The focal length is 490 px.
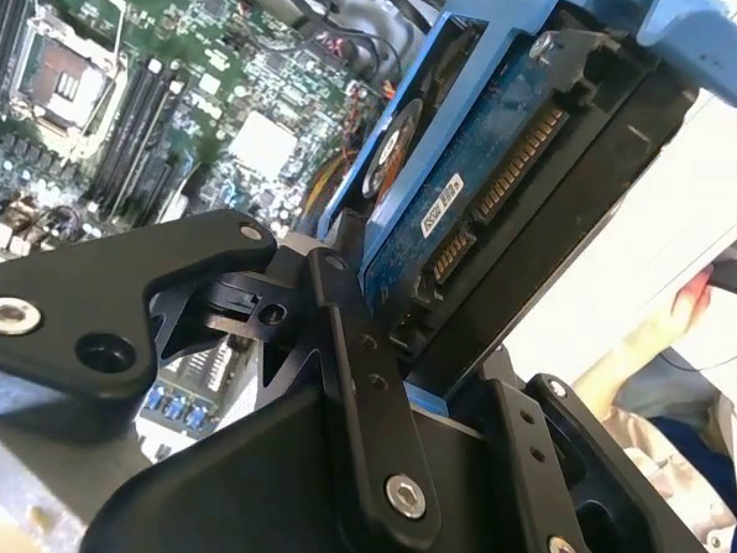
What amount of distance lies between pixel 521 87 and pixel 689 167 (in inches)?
18.27

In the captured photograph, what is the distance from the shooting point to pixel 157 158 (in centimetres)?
43.7

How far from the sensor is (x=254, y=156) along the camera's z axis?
0.435 metres

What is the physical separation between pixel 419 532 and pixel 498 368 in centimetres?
5.7

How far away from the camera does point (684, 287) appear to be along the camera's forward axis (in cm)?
58.4

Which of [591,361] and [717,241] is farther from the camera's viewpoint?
[591,361]

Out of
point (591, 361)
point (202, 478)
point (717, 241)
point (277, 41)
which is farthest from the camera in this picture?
point (591, 361)

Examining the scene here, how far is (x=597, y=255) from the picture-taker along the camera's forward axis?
1.678ft

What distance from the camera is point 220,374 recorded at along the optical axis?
0.468 metres

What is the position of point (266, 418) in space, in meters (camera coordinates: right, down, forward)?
(-0.015, 0.021, 0.073)

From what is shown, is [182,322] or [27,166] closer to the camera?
[182,322]

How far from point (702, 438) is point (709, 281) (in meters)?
0.562

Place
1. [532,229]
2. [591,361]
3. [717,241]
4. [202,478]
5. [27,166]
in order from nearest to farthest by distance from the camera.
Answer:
[202,478]
[532,229]
[27,166]
[717,241]
[591,361]

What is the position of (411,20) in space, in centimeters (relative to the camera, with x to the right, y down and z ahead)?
(3.4, -20.4, 38.9)

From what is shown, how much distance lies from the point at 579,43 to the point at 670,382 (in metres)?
1.048

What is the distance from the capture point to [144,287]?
7.6 cm

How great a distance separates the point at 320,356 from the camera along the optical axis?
0.290ft

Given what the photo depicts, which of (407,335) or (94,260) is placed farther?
(407,335)

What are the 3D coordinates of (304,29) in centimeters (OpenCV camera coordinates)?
(-5.1, -19.7, 38.9)

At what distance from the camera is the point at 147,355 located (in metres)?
0.067

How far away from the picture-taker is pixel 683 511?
0.781m

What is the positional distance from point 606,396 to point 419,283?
773 mm
